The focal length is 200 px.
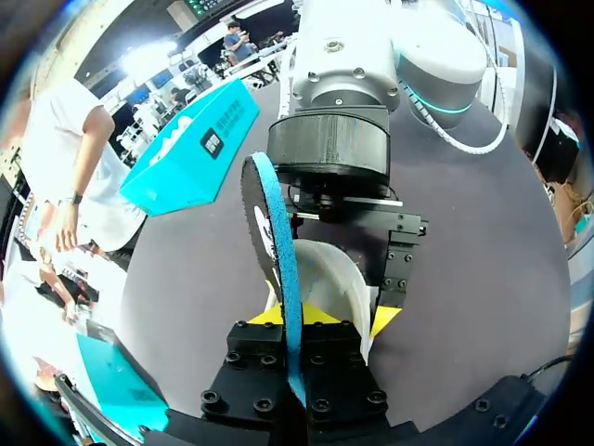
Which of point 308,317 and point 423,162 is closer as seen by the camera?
point 308,317

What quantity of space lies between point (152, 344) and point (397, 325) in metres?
0.405

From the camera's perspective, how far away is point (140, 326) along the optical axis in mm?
284

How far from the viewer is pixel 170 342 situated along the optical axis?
0.789ft

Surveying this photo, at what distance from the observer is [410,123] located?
0.921ft

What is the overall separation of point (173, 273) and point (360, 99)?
0.387 m

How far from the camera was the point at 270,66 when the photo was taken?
1545mm

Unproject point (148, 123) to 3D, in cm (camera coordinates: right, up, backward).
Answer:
(-402.3, 286.1, -366.3)

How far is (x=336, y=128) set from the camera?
7.3cm

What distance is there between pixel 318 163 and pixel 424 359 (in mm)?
199

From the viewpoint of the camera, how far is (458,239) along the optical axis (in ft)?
0.551

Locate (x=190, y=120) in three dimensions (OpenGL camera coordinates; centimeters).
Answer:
(-32.4, 33.3, -48.1)

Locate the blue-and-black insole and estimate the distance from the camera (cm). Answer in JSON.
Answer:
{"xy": [279, 232], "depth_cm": 7.3}

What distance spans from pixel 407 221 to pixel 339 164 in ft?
0.252

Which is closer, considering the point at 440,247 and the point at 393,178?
the point at 440,247

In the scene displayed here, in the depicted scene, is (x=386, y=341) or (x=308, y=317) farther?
(x=386, y=341)

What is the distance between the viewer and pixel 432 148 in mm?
238

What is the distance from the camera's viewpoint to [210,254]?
299mm
